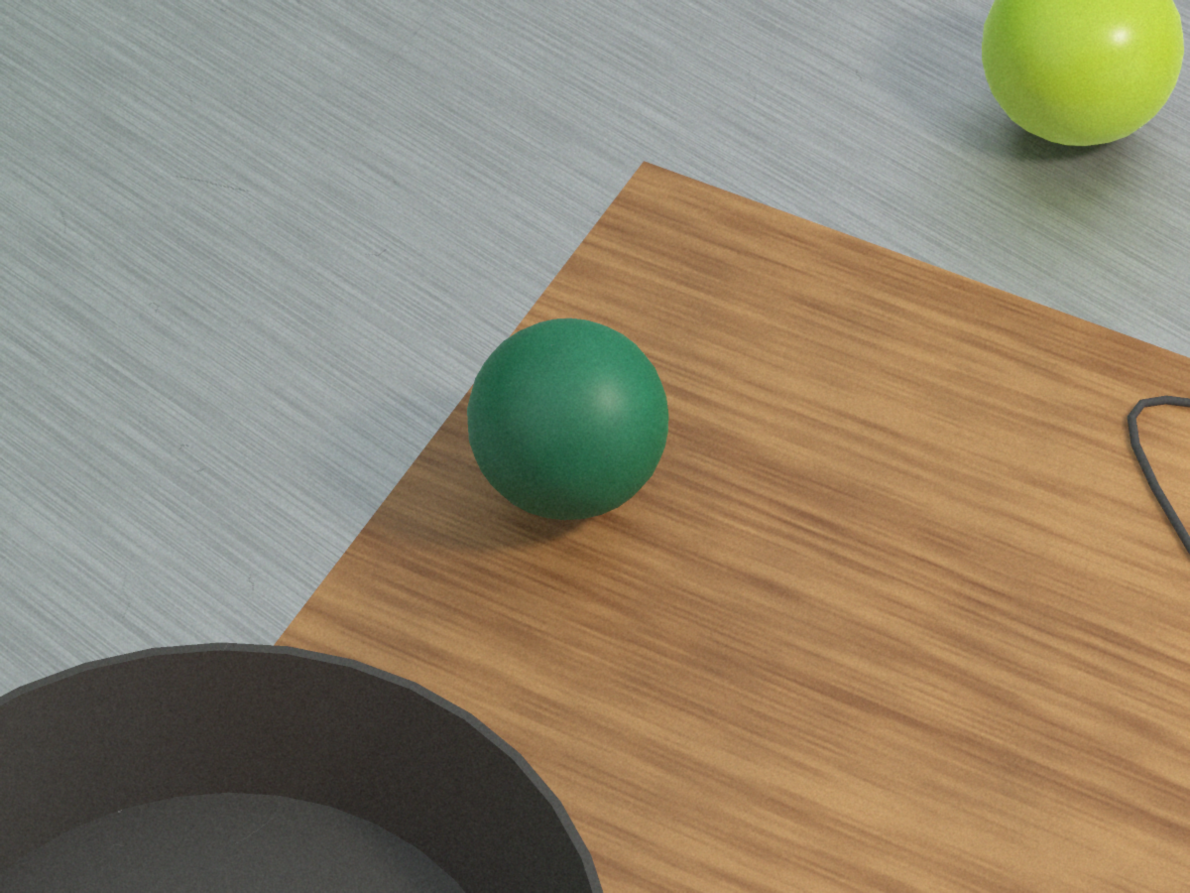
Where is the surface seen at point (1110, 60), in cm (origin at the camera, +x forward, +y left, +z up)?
(107.8, -18.5, 13.8)

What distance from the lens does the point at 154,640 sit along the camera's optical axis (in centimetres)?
97.8

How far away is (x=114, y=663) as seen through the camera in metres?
0.92

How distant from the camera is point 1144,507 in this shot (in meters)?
1.01

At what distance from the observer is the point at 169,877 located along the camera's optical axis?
0.91 metres

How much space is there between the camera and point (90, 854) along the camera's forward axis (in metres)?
0.92

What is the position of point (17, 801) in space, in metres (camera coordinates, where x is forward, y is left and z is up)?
(0.914, 0.175, -0.108)

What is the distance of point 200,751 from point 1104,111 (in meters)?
0.41

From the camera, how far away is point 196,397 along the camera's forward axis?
3.441 feet

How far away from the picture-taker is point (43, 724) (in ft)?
3.00

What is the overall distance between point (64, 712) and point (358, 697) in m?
0.09

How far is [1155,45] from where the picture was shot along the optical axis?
1.08 metres

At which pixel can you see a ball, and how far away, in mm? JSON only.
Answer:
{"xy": [567, 419], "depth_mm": 961}

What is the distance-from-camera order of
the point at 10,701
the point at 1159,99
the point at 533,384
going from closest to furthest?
the point at 10,701
the point at 533,384
the point at 1159,99

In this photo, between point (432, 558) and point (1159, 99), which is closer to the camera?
point (432, 558)

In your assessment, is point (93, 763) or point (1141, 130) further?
point (1141, 130)

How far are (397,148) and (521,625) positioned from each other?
0.765 feet

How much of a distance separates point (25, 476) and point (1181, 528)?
1.280 feet
